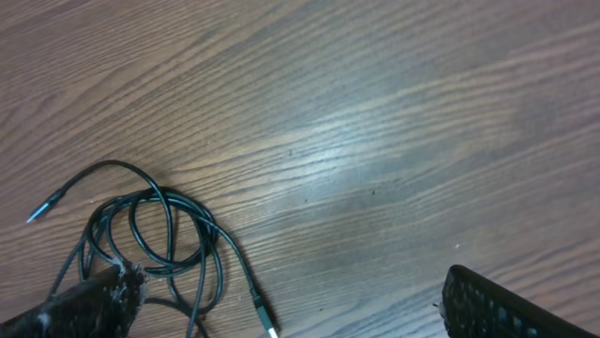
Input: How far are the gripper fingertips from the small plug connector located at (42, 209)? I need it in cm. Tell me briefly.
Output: I estimate 32.9cm.
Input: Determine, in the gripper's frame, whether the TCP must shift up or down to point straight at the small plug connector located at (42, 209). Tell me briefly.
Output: Move the gripper down.
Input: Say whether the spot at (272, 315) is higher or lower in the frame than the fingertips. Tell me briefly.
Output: In the frame, the spot at (272, 315) appears lower than the fingertips.
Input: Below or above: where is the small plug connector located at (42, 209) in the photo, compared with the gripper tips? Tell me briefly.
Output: The small plug connector located at (42, 209) appears above the gripper tips in the photo.
